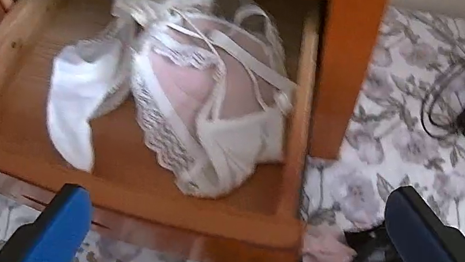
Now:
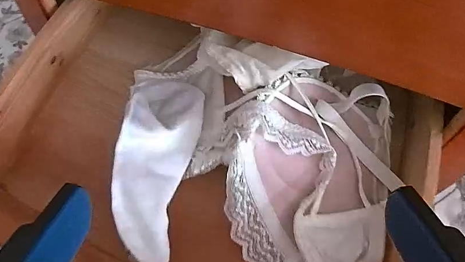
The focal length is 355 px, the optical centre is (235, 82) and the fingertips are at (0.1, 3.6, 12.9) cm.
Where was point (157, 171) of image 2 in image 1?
[82, 95]
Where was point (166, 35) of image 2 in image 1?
[99, 14]
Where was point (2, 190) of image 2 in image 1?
out of view
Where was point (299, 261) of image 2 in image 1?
[206, 159]
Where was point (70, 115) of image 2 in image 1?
[30, 85]
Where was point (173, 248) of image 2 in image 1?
[97, 155]
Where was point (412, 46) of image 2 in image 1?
out of view
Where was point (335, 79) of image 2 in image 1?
[227, 14]
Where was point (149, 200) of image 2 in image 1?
[74, 113]
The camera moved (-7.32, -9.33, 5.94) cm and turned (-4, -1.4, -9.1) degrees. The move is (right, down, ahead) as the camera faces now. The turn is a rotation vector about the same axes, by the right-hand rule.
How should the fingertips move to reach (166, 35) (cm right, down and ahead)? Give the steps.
In image 1: (99, 14)
Lens distortion: too large to triangulate
Depth by eye ≈ 37.2 cm
Right of the camera ≈ -7.3 cm
Down from the camera ≈ -5.1 cm
From the fingertips = (right, down, depth) − fingertips = (-7.3, -5.1, 37.2) − (0.1, 3.6, 12.9) = (-7.4, -8.7, 24.3) cm
Between the fingers? no
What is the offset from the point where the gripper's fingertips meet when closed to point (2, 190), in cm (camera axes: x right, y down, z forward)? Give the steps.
In image 1: out of view, so can't triangulate
Depth by eye ≈ 26.0 cm
Right of the camera ≈ -21.1 cm
Down from the camera ≈ 9.7 cm
From the fingertips = (right, down, depth) − fingertips = (-21.1, 9.7, 26.0) − (0.1, 3.6, 12.9) = (-21.2, 6.1, 13.1) cm
Between the fingers? no
